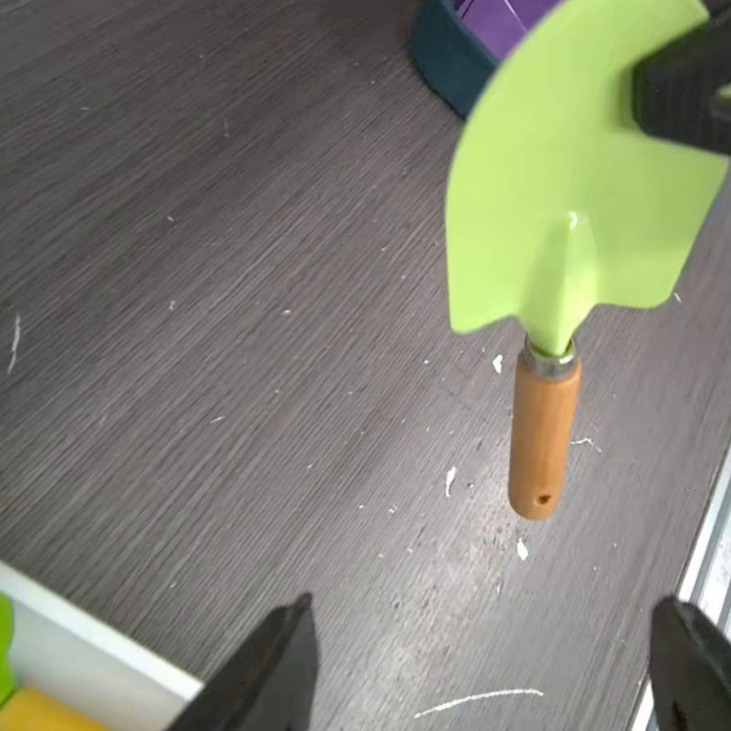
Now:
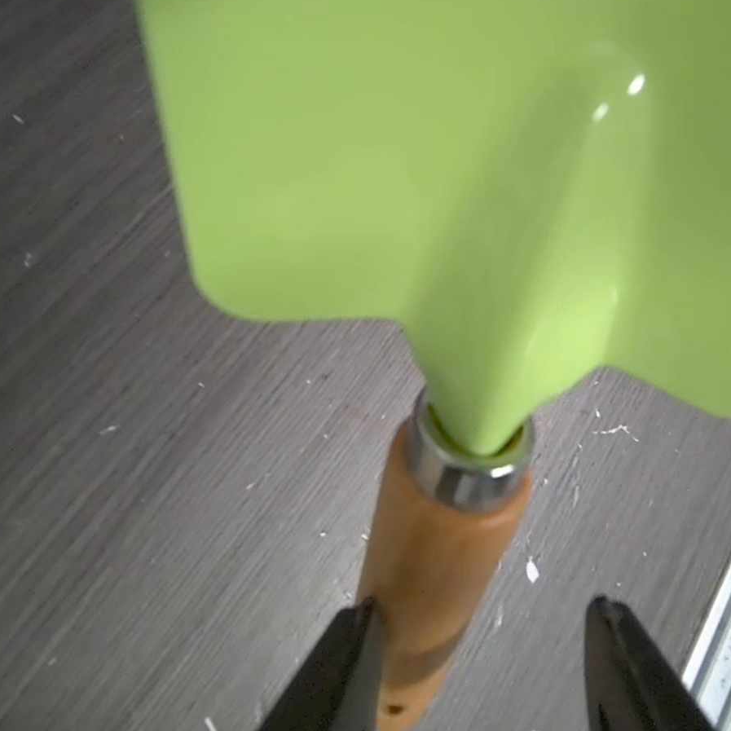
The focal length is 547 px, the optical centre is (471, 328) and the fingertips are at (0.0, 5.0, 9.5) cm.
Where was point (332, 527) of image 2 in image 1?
[368, 501]
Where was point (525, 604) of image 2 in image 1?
[518, 577]
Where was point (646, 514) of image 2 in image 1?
[613, 511]
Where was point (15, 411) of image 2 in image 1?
[159, 403]
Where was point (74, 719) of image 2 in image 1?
[186, 631]
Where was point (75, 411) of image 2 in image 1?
[196, 405]
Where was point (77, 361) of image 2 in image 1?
[199, 371]
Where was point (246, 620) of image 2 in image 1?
[306, 567]
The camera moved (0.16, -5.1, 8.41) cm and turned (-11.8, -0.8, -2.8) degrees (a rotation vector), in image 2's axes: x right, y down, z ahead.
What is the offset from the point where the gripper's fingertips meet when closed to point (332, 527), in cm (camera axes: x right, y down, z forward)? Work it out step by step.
Match in image 1: (368, 501)
Lens distortion: small
With the camera's turn undone = (368, 501) rotated by (11.8, 0.8, 2.8) degrees = (375, 378)
Parallax in y = 378 - 527 = -149 px
Pixels from centre = 378 - 328 = 50 px
Depth = (focal length · move down - pixels from centre · move ahead) / parallax = (547 · (-5.1) - 50 · 8.41) / (-149) = (-2789.7 - 420.5) / (-149) = -3210.2 / (-149) = 21.5 cm
Right of the camera ≈ -5.5 cm
Down from the camera ≈ 7.3 cm
Offset = (right, down, depth) - fingertips = (-5.5, 7.3, 21.5) - (0.0, 5.0, 9.5) = (-5.5, 2.3, 12.0) cm
Between the fingers? no
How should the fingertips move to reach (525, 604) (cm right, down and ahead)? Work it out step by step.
Match in image 1: (518, 577)
Lens distortion: small
With the camera's turn undone = (518, 577) rotated by (11.8, 0.8, 2.8) degrees = (514, 453)
Parallax in y = 453 - 604 = -151 px
Pixels from centre = 453 - 328 = 125 px
Depth = (focal length · move down - pixels from centre · move ahead) / parallax = (547 · (-5.1) - 125 · 8.41) / (-151) = (-2789.7 - 1051.25) / (-151) = -3840.95 / (-151) = 25.4 cm
Right of the camera ≈ 2.5 cm
Down from the camera ≈ 12.0 cm
Offset = (right, down, depth) - fingertips = (2.5, 12.0, 25.4) - (0.0, 5.0, 9.5) = (2.5, 7.0, 15.9) cm
Between the fingers? no
